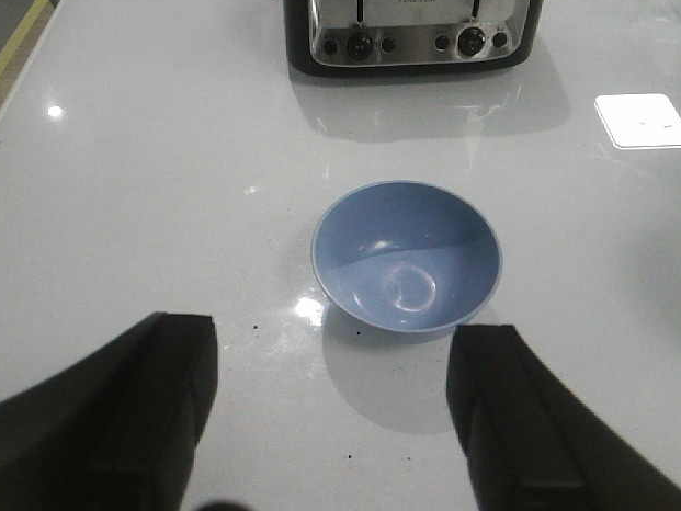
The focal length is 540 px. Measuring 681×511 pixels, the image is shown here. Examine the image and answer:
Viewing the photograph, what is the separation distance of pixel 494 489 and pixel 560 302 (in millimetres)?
362

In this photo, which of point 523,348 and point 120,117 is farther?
point 120,117

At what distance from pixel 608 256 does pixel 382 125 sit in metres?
0.241

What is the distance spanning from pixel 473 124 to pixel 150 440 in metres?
0.511

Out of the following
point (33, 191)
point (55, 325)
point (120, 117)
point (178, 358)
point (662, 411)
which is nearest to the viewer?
point (178, 358)

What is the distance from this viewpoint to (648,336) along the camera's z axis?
398mm

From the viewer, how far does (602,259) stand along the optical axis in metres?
0.439

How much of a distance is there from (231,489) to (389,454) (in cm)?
10.1

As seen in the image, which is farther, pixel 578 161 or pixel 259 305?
pixel 578 161

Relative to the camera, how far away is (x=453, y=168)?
503mm

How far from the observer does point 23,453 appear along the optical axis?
68 mm

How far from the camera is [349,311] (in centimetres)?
35.2

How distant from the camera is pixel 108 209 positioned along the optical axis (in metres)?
0.481

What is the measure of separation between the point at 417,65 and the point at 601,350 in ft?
1.086

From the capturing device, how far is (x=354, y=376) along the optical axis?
0.384 meters

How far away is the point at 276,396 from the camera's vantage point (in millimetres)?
377

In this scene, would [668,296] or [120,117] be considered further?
[120,117]

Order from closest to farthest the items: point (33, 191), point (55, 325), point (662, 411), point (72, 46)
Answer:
point (662, 411) → point (55, 325) → point (33, 191) → point (72, 46)

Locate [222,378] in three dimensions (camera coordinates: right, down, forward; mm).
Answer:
(-84, 87, 385)

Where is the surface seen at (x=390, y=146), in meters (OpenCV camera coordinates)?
(0.050, -0.107, 0.523)

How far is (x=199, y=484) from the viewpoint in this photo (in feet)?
1.133

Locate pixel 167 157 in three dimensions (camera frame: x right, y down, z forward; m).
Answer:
(-0.168, -0.095, 0.520)
